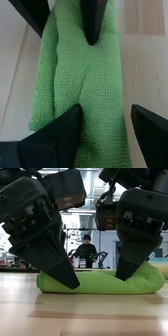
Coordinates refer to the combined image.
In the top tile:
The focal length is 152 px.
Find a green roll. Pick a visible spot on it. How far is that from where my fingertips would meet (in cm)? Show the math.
Where the fingertips would meet: pixel (105, 112), depth ≈ 11.0 cm
Green roll: pixel (87, 88), depth ≈ 10.1 cm
Ahead = object depth − fingertip depth = 10.1 − 11.0 = -0.9 cm
Right of the fingertips ≈ -1.2 cm
Down from the fingertips ≈ -1.7 cm
Distance = √(ahead² + right² + down²) = √((-0.9)² + (-1.2)² + (-1.7)²) = 2.3 cm
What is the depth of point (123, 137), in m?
0.095
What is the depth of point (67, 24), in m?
0.111
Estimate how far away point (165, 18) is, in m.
0.131
